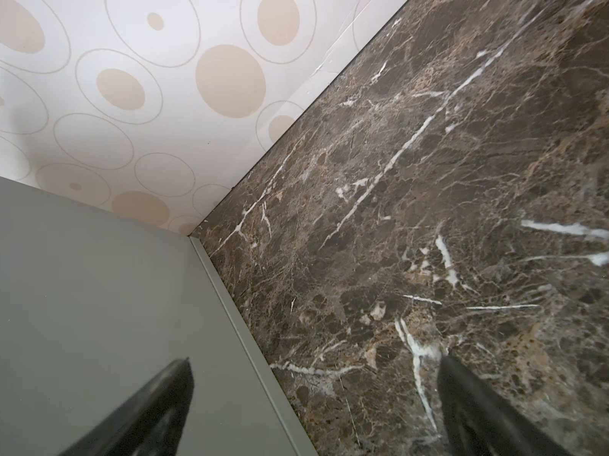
delta depth the spot at pixel (x=499, y=50) vs the spot at pixel (x=587, y=97), in cm? A rough figure will do.
Something like 5 centimetres.
Who is nearer to the camera, the spot at pixel (x=445, y=51) or the spot at pixel (x=210, y=204)?
It looks like the spot at pixel (x=445, y=51) is nearer.
Check whether the distance from the camera to the spot at pixel (x=182, y=61) is below 20 centimetres. Reply YES or NO.
NO
The spot at pixel (x=292, y=415) or the spot at pixel (x=138, y=42), farther from camera?
That would be the spot at pixel (x=138, y=42).
How far does the spot at pixel (x=499, y=50) sit from the spot at pixel (x=292, y=415), in cm? A rough figure will do.
Close to 37 centimetres.
